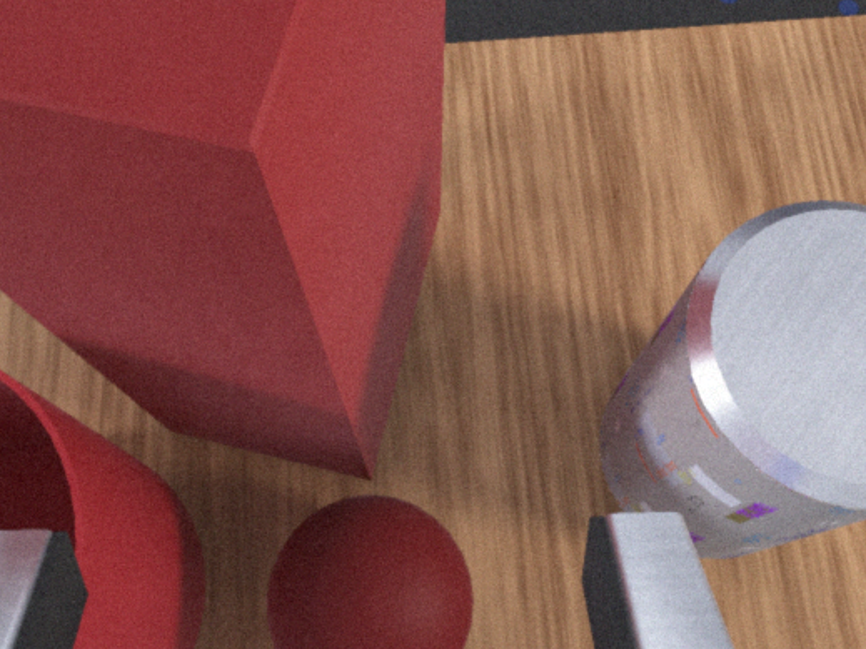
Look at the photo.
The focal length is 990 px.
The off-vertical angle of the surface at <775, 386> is 90°.
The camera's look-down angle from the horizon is 72°.
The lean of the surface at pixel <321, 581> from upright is 66°.
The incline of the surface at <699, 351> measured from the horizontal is 45°.
